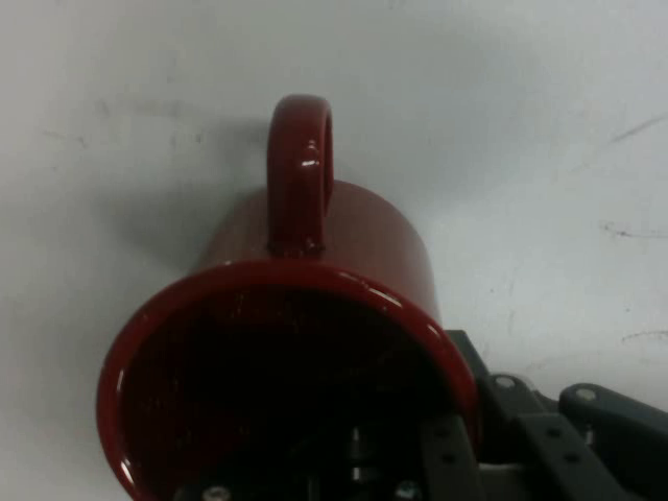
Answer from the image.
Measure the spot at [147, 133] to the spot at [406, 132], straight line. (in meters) 0.090 meters.
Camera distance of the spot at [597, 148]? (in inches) 8.4 inches.
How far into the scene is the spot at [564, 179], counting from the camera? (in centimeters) 21.9 centimeters.
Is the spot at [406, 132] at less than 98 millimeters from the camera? No.
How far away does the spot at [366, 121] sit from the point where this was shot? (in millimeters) 215 millimeters.
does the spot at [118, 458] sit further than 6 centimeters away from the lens Yes.
